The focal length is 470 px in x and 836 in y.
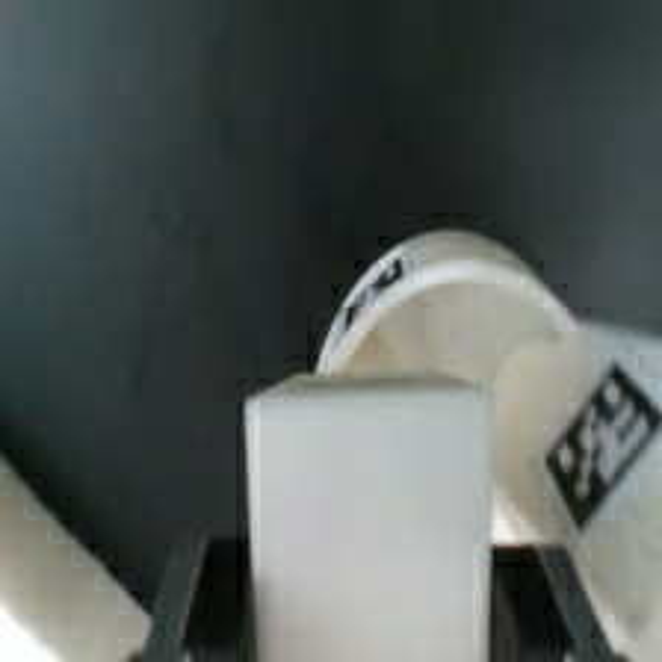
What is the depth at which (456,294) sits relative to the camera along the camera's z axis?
0.450ft

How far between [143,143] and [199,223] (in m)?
0.02

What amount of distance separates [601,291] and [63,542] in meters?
0.20

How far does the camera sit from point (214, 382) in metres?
0.17

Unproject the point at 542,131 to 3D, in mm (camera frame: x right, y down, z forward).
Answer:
(66, -35, 149)

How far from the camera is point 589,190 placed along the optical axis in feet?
0.50

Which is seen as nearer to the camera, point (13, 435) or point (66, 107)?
point (66, 107)

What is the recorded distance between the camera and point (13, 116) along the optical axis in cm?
16.0

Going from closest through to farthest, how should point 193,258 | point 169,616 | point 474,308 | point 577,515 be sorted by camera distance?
point 169,616
point 577,515
point 474,308
point 193,258

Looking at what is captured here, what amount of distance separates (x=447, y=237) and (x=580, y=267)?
4.5cm

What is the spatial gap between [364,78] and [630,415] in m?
0.09

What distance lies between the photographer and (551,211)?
0.15 m

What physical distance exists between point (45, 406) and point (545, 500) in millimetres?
172

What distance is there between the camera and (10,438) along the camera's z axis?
18.0 centimetres

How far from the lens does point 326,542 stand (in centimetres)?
7.5

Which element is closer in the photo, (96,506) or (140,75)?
(140,75)

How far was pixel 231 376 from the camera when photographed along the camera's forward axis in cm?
17.0

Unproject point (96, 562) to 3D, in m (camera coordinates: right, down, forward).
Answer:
(-0.095, 0.053, 0.185)

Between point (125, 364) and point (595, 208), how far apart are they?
0.17 meters

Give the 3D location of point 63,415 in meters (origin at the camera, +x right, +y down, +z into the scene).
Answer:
(-0.103, 0.019, 0.177)

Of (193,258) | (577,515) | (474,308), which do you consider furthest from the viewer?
(193,258)

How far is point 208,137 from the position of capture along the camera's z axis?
157mm

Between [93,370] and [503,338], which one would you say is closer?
[503,338]
